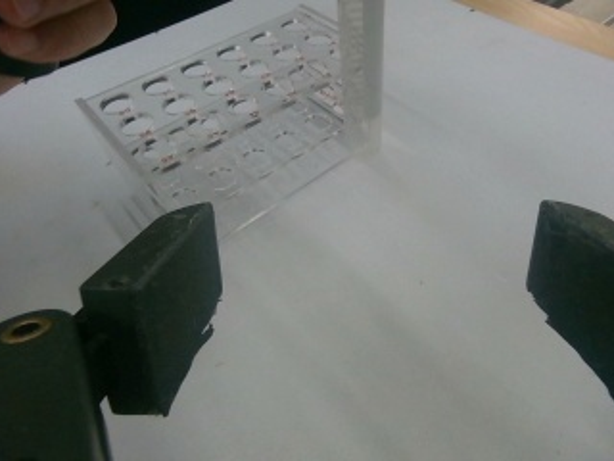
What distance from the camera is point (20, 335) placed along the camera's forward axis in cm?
6.7

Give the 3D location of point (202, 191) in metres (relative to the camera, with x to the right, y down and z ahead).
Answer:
(-0.056, -0.021, 0.233)

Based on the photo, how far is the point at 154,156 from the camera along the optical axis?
0.680 ft

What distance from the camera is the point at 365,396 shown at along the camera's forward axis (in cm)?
19.1

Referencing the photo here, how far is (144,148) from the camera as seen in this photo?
20.9cm

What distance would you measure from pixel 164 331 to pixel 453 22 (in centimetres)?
42.4

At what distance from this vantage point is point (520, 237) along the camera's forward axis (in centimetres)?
23.6

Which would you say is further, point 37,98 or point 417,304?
point 37,98

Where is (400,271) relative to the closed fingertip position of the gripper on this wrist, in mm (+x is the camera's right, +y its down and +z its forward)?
(33, 17, 119)

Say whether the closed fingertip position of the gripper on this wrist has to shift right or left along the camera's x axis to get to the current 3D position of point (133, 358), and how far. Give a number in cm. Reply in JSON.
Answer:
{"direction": "left", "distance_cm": 4.8}

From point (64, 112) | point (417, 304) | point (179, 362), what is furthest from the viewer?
point (64, 112)

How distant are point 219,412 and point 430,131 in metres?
0.23

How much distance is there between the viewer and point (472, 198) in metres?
0.26

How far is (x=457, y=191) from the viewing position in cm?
26.2

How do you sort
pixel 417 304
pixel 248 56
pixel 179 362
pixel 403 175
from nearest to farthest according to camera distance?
pixel 179 362 < pixel 417 304 < pixel 248 56 < pixel 403 175

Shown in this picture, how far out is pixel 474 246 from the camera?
0.771ft

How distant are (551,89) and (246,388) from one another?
0.32 m

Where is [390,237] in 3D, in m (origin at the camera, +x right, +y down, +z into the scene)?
(0.050, 0.004, 0.245)

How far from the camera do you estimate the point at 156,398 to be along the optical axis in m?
0.07

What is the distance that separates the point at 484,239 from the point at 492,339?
62mm

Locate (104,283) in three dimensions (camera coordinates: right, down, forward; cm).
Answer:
(-3.3, 0.9, 7.1)

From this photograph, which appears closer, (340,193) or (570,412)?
(570,412)

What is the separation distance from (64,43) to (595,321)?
17.7 cm

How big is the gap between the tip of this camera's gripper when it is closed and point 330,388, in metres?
0.11

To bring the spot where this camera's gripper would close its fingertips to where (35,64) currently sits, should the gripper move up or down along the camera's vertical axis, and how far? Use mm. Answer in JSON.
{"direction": "up", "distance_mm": 64}

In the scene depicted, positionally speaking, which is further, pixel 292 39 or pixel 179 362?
pixel 292 39

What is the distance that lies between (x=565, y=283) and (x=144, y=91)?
9.03 inches
